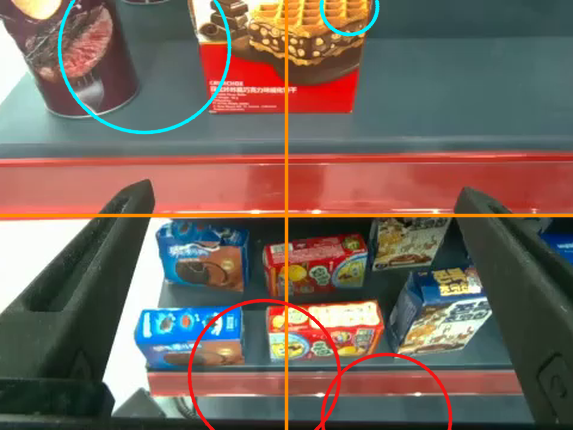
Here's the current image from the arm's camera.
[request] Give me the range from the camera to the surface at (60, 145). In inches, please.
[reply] Its depth is about 9.3 in.
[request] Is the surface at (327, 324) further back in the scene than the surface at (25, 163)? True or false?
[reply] true
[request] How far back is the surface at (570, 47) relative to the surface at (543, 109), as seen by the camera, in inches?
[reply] 2.2 in.
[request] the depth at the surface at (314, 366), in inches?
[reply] Estimated at 20.7 in.
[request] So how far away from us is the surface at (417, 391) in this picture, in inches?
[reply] 21.7 in or so.
